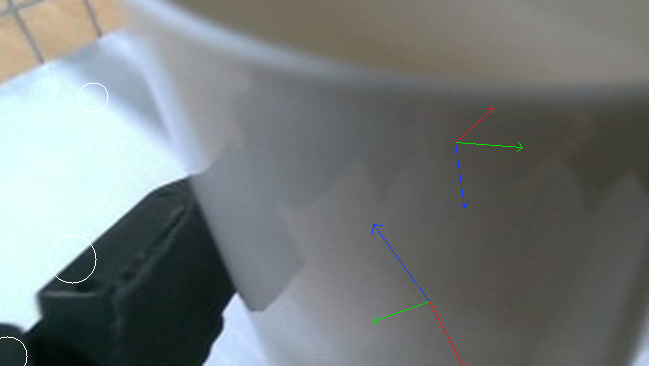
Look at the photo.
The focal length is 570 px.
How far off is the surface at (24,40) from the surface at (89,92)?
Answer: Roughly 83 millimetres.
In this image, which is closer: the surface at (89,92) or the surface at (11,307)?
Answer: Looks like the surface at (11,307).
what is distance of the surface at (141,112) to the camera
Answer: 202 millimetres, roughly.
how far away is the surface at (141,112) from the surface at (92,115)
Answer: They're about 17 millimetres apart.
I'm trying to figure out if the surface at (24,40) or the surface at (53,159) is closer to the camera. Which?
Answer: The surface at (53,159) is in front.
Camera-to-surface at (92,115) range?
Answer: Somewhere near 204 millimetres.
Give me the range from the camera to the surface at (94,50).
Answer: 233 millimetres.
